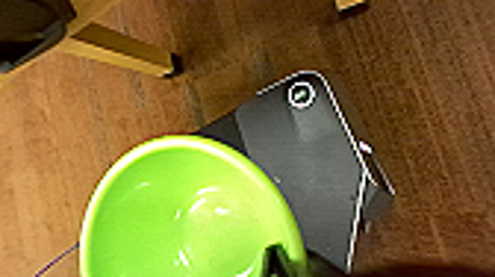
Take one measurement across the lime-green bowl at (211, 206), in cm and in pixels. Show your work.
True span ≈ 10.4 cm
Endpoints: (89, 206), (287, 206)
Span in pixels = 287 − 89 = 198 px
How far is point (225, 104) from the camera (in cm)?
97.7
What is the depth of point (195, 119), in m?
1.045
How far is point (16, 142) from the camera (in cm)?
182.2
